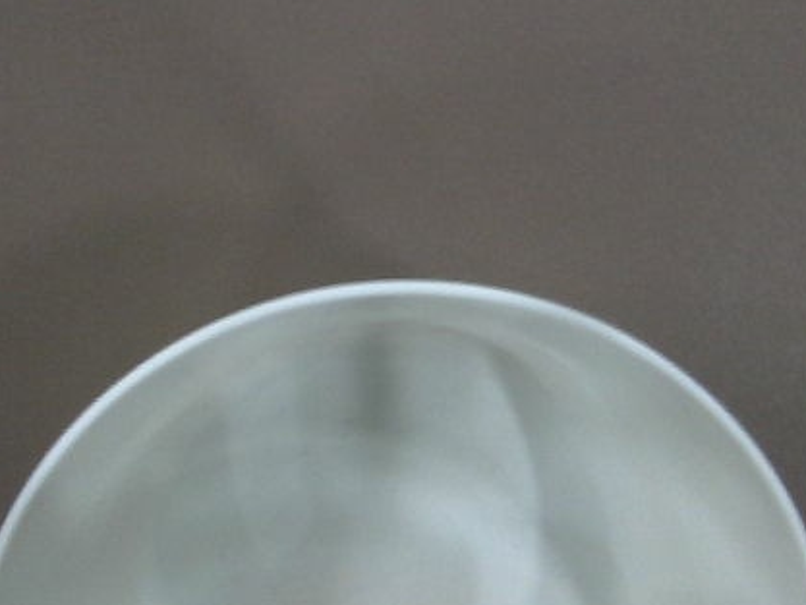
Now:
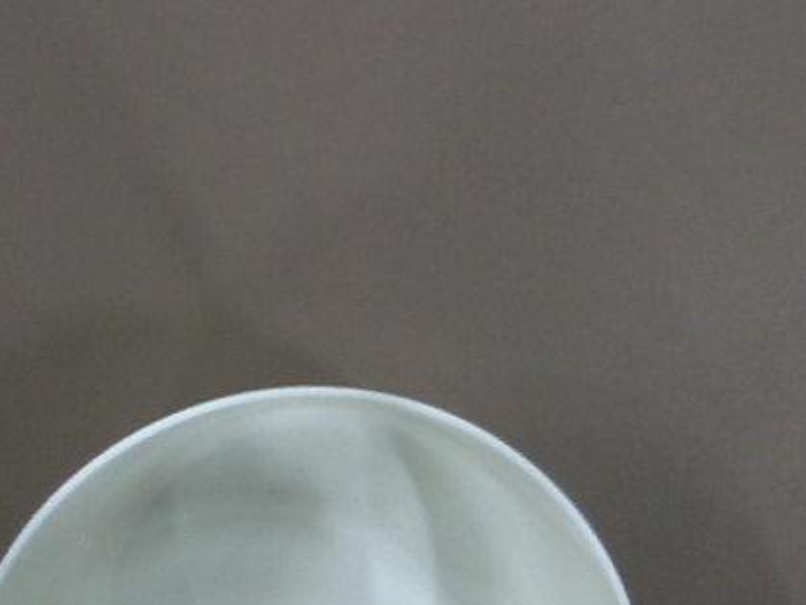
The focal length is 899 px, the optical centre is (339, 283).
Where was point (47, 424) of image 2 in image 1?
[73, 332]
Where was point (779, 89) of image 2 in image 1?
out of view
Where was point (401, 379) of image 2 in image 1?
[505, 282]
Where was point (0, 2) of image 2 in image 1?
out of view
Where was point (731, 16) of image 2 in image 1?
out of view
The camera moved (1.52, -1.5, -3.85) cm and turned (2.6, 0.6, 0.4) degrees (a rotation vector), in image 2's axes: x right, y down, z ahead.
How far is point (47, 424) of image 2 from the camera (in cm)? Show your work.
Same point in image 1: (73, 332)
Lens distortion: small
Corrected for the turn = (73, 332) rotated by (-2.6, -0.6, -0.4) degrees = (62, 375)
Shift in y = 375 - 424 = -49 px
Pixels from centre = 375 - 283 = 92 px
Depth = (focal length * move down - pixels from centre * move ahead) / shift = (899 * (-1.5) - 92 * (-3.85)) / (-49) = (-1348.5 - (-354.2)) / (-49) = -994.3 / (-49) = 20.3 cm
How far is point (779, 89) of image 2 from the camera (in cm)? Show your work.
Same point in image 1: out of view, so can't triangulate
Depth ≈ 21.0 cm
